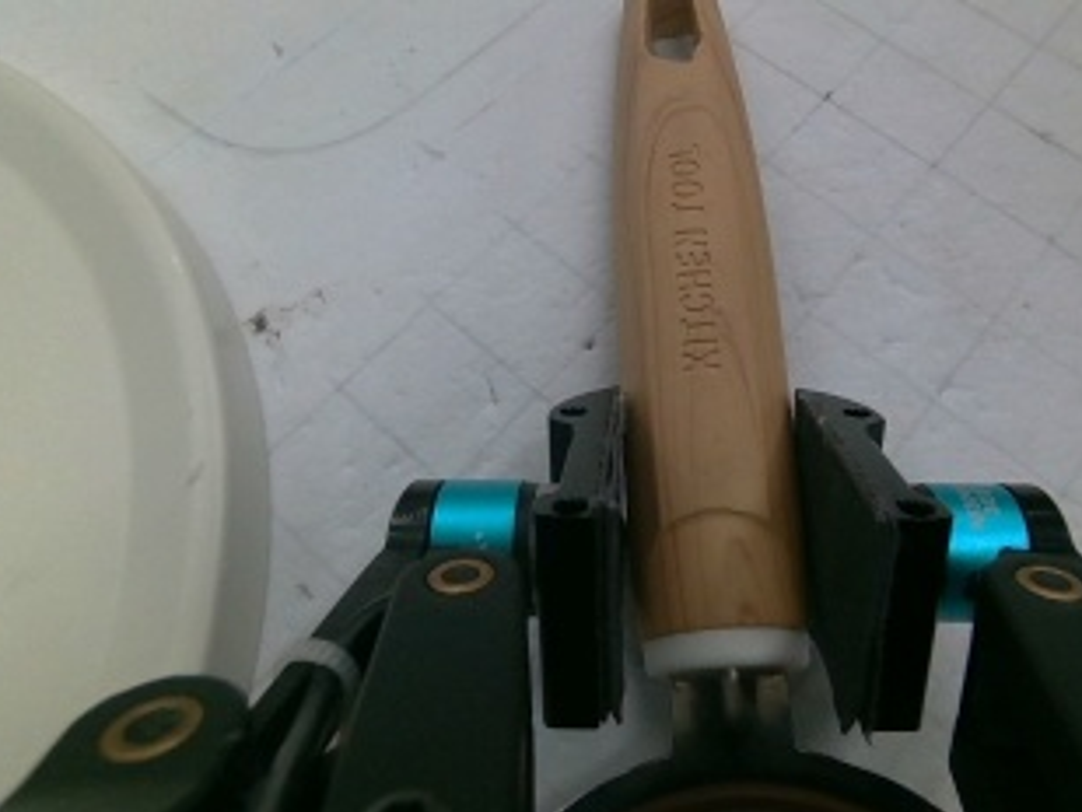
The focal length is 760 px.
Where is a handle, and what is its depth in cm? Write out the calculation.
Position in the image: (705, 264)
Opposite edges: (620, 372), (787, 358)
Span in pixels = sqrt((787 - 620)**2 + (372 - 358)**2) = 168 px
Actual span ~ 2.1 cm
Depth = focal length * actual span / span in pixels = 760 * 2.1 / 168 = 9.5 cm
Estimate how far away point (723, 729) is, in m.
0.080
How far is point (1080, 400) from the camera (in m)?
0.120
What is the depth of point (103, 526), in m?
0.099
